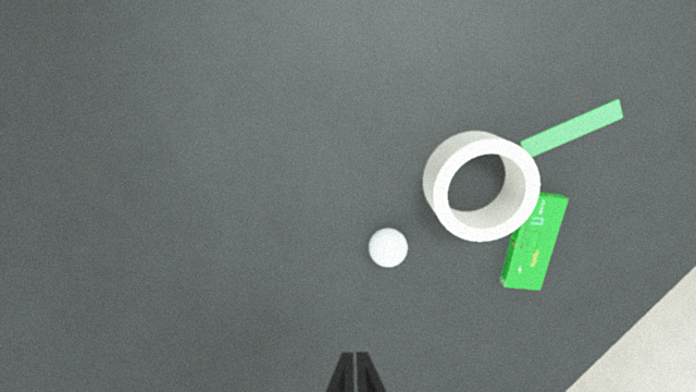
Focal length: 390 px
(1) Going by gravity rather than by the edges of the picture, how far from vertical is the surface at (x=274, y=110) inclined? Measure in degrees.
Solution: 90
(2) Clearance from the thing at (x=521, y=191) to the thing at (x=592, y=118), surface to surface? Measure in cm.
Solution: 0.9
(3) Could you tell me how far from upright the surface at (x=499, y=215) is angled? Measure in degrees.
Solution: 0
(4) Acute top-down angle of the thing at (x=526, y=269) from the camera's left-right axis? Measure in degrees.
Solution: 83
